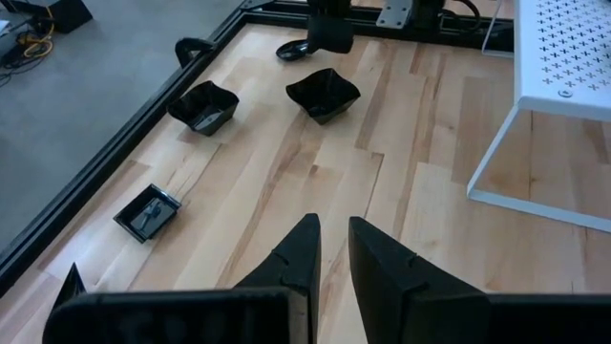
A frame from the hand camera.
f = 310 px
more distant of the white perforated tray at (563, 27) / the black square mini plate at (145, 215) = black square mini plate
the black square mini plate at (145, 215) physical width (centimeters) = 6.3
